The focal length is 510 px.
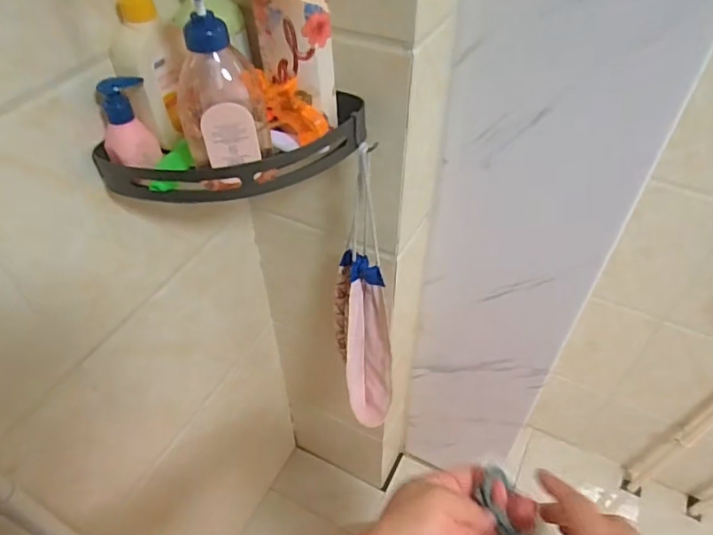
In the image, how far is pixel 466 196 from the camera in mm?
748

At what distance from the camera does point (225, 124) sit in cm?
46.9

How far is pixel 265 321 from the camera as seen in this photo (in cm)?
99.0

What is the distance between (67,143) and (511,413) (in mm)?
919

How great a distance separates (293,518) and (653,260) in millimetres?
1054

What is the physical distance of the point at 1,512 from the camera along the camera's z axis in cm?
50.9

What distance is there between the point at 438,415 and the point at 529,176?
2.297 ft

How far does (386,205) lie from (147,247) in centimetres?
30.5

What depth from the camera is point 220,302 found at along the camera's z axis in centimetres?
81.5

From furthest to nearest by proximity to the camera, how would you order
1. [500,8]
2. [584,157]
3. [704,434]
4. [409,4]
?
[704,434] → [584,157] → [500,8] → [409,4]

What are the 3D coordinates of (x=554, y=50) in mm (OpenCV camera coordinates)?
(223, -244, 577)

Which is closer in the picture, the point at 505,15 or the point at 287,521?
the point at 505,15

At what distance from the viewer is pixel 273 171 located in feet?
1.74

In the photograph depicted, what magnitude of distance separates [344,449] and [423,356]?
44.7cm

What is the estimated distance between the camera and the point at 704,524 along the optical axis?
1313 millimetres

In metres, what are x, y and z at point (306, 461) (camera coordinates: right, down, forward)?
(-0.135, 0.527, 1.400)

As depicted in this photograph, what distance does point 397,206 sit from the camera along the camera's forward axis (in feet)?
2.17

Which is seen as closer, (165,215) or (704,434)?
(165,215)

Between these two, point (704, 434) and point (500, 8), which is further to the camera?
point (704, 434)

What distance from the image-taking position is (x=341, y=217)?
28.42 inches

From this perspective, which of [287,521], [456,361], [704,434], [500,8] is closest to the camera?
[500,8]

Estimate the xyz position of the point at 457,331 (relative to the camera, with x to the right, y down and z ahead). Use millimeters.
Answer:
(193, 123, 982)

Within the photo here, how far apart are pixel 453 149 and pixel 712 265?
55.0 centimetres
